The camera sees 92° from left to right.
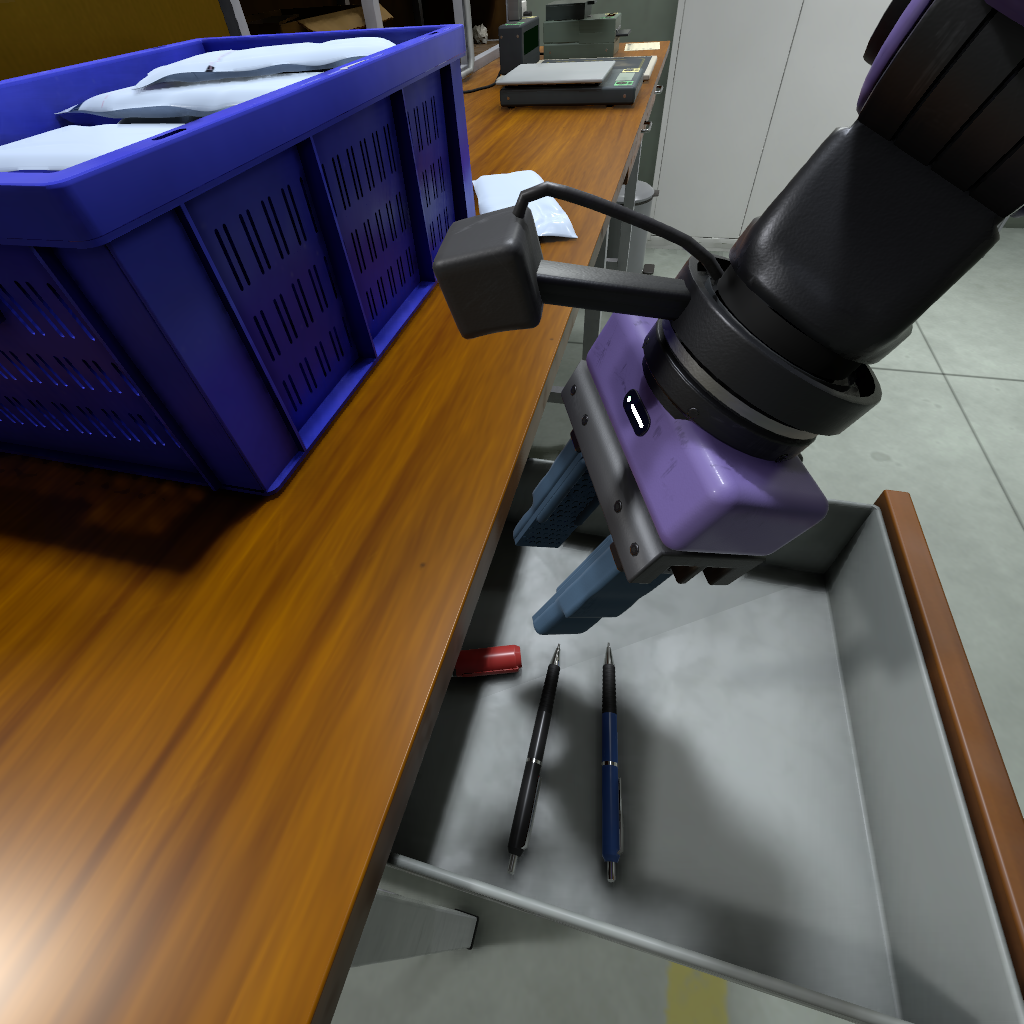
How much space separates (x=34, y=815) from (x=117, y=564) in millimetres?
133

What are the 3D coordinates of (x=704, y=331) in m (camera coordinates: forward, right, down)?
(0.131, 0.052, -0.048)

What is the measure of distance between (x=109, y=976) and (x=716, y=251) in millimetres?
3004

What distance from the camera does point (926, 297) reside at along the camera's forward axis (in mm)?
114

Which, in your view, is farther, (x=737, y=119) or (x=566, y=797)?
(x=737, y=119)

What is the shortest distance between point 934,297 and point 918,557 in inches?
9.73

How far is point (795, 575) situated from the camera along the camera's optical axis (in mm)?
395

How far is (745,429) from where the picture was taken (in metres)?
0.139

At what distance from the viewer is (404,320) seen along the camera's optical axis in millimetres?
453

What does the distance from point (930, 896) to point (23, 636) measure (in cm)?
47.2

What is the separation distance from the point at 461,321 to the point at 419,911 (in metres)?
0.539

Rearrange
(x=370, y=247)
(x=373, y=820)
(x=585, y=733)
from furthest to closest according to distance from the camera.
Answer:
1. (x=370, y=247)
2. (x=585, y=733)
3. (x=373, y=820)

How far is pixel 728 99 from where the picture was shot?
205.6 centimetres

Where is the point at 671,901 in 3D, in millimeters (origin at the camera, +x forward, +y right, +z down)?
(266, 87, 212)

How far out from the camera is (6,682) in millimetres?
245

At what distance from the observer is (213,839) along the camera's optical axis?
0.196 meters

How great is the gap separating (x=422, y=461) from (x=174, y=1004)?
268 mm

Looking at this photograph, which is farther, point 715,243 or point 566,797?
point 715,243

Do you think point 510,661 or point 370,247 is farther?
point 370,247

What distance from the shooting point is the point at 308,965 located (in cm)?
16.9

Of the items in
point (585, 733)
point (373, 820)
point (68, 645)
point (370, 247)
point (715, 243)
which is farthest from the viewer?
point (715, 243)

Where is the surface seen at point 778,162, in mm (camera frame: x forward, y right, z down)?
(2167, 1181, -1549)

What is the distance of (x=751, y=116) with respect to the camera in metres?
2.078
